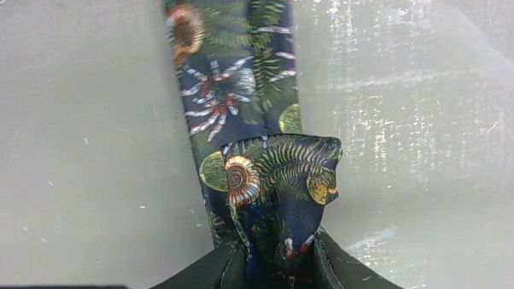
**How far left or right of the fingertips is the dark paisley fabric @ (x=268, y=174)? (in cm)**
Centering the tool tip on the dark paisley fabric @ (x=268, y=174) calls for a sideways translation of 0.4 centimetres left.

